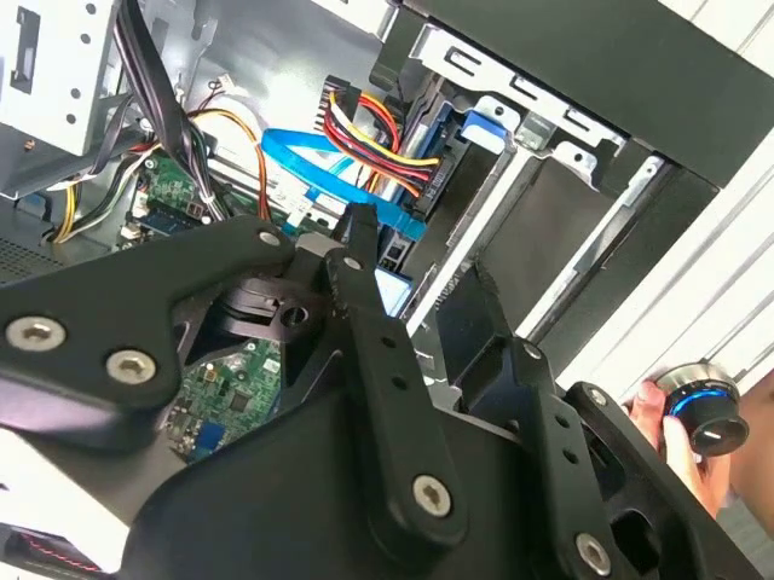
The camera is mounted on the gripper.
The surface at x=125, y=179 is 1.7 centimetres above the table.
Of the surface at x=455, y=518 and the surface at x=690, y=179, the surface at x=690, y=179 is lower.
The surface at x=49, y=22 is 15.9 centimetres above the table.
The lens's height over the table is 34.4 centimetres.
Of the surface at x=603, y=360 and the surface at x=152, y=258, the surface at x=603, y=360 is lower.
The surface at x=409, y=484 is 30.1 centimetres above the table.
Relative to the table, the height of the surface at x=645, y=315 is 0.0 centimetres.
